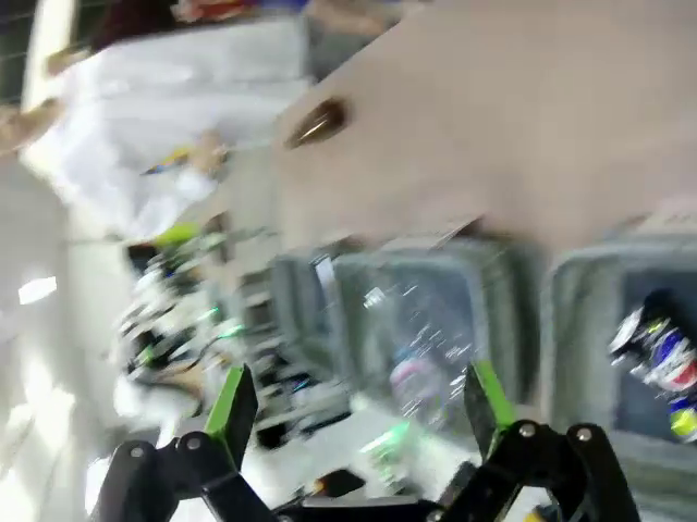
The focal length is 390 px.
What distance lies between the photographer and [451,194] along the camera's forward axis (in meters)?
0.48

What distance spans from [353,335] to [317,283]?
26.9 cm

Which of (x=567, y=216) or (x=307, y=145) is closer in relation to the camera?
(x=567, y=216)

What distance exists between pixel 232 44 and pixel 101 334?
4.93m

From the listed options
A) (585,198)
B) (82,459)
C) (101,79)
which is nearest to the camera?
(585,198)

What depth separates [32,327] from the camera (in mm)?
2816

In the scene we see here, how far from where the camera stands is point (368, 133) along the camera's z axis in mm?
614

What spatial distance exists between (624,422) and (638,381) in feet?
0.16

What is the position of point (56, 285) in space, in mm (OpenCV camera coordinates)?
(-3539, 201, 3824)

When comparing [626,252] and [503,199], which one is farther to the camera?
[503,199]

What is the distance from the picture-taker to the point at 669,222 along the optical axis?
0.726 feet

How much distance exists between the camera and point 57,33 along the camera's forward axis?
10.863 feet

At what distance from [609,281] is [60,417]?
4.31 meters

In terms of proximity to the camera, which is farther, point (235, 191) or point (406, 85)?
point (235, 191)

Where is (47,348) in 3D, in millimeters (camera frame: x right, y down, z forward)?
(-3075, 813, 3116)

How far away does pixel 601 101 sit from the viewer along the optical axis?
0.28 metres

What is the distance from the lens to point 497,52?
14.55 inches

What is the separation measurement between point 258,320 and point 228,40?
1720 millimetres

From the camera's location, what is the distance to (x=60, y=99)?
75.2 centimetres

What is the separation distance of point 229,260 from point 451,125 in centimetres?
184.2

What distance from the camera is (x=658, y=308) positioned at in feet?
0.81

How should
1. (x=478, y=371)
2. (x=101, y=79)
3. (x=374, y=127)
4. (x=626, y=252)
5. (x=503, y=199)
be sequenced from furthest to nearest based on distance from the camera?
(x=101, y=79)
(x=374, y=127)
(x=503, y=199)
(x=626, y=252)
(x=478, y=371)

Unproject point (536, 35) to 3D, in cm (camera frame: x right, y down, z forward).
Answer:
(19.1, -23.9, 32.0)
